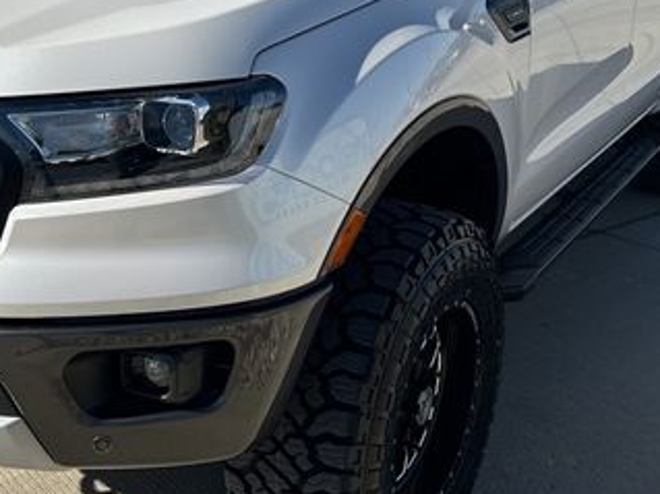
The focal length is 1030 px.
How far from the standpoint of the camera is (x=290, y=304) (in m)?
1.86

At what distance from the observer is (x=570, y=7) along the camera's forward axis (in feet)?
10.0

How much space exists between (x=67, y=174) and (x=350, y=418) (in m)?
0.71

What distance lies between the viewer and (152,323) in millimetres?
1757

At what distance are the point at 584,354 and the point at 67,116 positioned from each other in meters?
2.36

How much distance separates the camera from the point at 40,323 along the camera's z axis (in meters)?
1.73

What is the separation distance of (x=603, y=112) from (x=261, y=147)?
2123 mm

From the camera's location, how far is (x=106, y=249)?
1729 mm

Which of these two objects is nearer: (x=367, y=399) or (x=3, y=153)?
(x=3, y=153)

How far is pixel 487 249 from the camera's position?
243 centimetres

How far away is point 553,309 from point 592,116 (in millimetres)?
801

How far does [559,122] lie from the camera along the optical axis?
3.18 meters

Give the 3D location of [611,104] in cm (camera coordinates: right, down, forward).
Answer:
(98, -51, 371)

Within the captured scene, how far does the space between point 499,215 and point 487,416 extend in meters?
0.52

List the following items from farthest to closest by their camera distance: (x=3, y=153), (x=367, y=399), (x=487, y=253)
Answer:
(x=487, y=253)
(x=367, y=399)
(x=3, y=153)

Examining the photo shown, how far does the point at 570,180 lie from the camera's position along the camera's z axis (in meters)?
3.57

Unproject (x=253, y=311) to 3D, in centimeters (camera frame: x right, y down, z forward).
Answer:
(-13, 11, 181)

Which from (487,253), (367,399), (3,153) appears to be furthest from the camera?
(487,253)

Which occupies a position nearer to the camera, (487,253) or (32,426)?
(32,426)

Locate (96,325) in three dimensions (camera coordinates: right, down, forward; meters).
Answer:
(-0.40, 0.14, 1.74)

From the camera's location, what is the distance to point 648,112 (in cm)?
450

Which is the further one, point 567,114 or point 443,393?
point 567,114

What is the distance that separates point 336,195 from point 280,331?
272 millimetres
